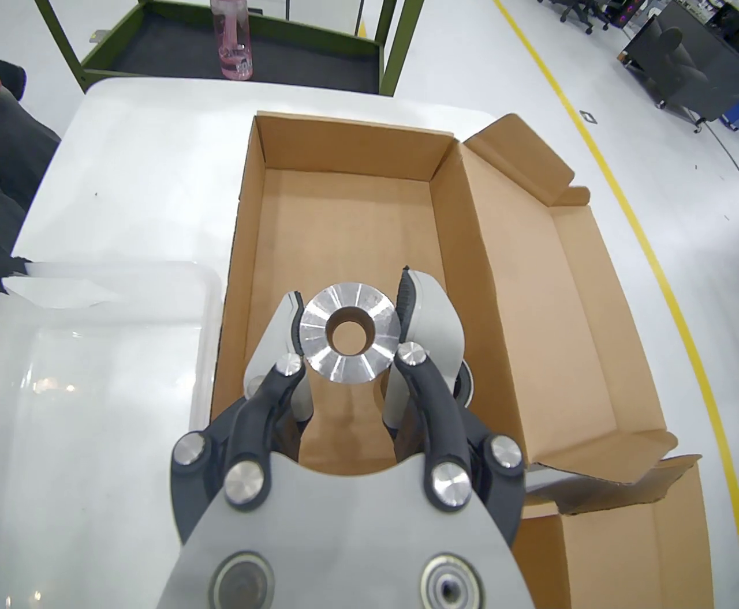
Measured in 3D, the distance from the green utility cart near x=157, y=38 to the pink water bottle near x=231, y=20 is 30 centimeters.
